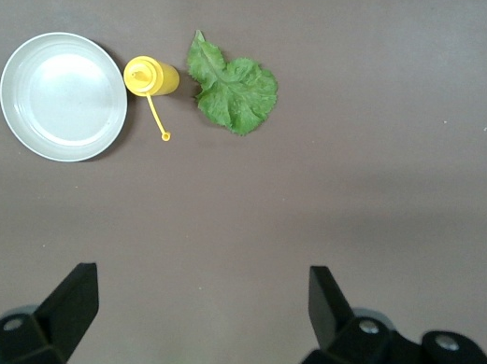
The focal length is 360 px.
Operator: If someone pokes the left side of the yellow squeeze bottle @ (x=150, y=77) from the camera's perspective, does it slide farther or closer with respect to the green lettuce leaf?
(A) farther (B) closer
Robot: B
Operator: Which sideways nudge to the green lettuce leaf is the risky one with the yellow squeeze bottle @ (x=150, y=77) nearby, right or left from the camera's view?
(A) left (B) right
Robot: A
